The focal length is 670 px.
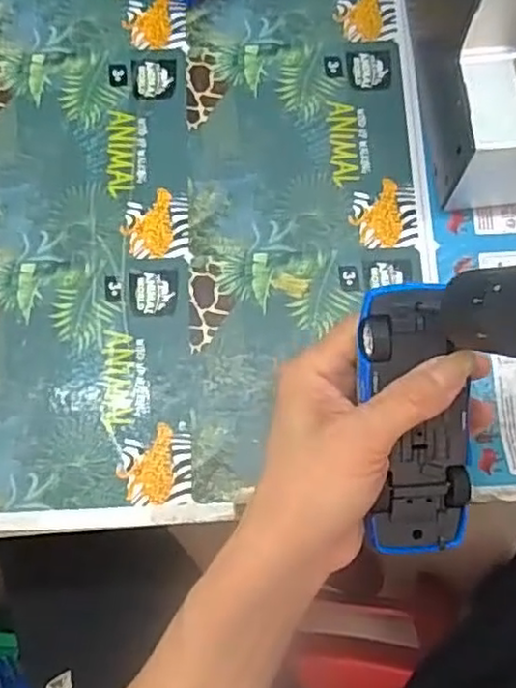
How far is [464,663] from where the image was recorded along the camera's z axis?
544 millimetres

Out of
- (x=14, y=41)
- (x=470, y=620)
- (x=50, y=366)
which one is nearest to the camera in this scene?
(x=50, y=366)

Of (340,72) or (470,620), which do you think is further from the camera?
(470,620)

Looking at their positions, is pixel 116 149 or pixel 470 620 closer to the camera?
pixel 116 149

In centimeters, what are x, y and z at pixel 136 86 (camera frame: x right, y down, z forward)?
(-7.9, -16.8, 43.3)

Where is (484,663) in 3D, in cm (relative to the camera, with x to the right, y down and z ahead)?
(18.0, 25.3, 53.2)

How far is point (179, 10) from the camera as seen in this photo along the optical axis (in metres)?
0.44

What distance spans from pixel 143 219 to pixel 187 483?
162 mm

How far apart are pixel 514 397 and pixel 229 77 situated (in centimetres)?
26.9

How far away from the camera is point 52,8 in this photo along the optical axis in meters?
0.45

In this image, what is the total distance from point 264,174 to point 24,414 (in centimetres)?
20.3

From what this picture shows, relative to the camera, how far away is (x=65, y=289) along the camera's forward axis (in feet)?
1.33

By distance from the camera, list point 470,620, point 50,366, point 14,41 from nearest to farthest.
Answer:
point 50,366 < point 14,41 < point 470,620

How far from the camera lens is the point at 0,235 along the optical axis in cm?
41.4

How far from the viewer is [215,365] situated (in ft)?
1.28

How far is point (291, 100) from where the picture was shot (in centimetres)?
42.7

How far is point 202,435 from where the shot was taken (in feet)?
1.26

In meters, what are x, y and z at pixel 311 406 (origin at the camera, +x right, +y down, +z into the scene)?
(0.025, 0.029, 0.311)

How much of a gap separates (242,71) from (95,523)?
29.5 centimetres

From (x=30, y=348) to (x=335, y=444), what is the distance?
20.5cm

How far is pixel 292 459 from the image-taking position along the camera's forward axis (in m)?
0.30

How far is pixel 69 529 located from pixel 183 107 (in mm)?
267
